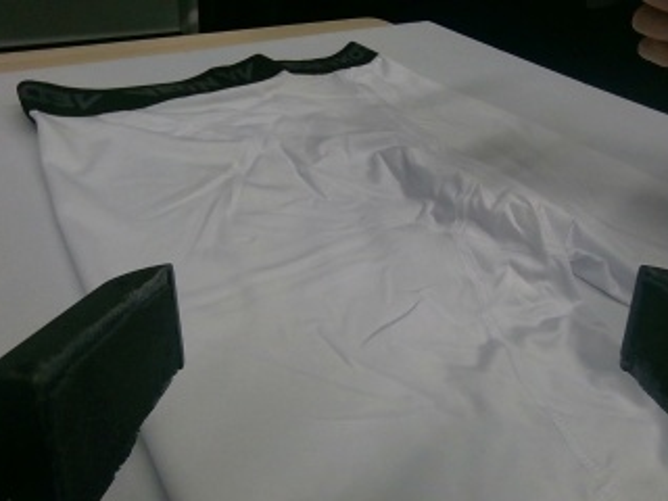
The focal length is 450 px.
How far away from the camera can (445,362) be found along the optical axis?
196 mm

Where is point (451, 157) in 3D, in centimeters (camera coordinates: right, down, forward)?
(9.0, -7.1, 34.1)

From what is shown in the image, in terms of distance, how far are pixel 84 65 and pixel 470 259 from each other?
34.4 cm

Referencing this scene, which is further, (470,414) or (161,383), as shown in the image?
(470,414)

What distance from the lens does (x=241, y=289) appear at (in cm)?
21.4

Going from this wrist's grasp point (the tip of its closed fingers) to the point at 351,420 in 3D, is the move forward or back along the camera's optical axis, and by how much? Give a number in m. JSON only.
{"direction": "forward", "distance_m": 0.058}

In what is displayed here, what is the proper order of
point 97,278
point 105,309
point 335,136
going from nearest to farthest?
point 105,309 < point 97,278 < point 335,136

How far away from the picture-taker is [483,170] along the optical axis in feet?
1.087

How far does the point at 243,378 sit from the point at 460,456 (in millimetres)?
87

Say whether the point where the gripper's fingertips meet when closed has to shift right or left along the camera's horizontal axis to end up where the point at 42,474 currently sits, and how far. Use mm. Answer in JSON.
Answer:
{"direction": "left", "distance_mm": 51}

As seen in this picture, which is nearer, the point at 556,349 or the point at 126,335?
the point at 126,335

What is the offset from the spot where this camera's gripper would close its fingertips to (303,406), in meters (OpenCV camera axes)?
(-0.028, 0.052, 0.060)

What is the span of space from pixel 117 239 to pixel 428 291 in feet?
0.511

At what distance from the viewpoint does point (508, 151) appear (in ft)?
1.197

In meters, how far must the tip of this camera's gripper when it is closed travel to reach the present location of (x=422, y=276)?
0.125

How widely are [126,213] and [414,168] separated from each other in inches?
7.11

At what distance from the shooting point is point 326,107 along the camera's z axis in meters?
0.374

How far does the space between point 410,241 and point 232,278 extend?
100 millimetres

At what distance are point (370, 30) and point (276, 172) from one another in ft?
1.249

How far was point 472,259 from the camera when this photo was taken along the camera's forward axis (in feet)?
0.810

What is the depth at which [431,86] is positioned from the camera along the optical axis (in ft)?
1.474

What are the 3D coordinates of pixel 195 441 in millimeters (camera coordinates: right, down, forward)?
(-47, 66, 158)

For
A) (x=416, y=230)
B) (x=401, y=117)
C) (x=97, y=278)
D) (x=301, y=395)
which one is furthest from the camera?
(x=401, y=117)

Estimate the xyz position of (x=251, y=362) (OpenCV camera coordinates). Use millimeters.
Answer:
(-33, 45, 185)

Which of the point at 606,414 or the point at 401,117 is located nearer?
the point at 606,414

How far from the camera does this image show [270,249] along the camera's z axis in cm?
23.7

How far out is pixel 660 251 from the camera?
0.936 ft
